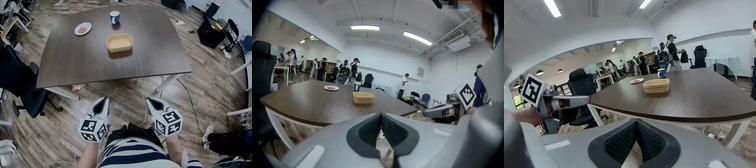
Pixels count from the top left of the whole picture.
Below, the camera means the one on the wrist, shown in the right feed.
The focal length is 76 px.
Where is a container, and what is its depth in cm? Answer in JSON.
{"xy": [656, 86], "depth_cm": 46.0}
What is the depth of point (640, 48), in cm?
496.2
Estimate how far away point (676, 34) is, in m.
2.786
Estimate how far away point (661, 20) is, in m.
3.099
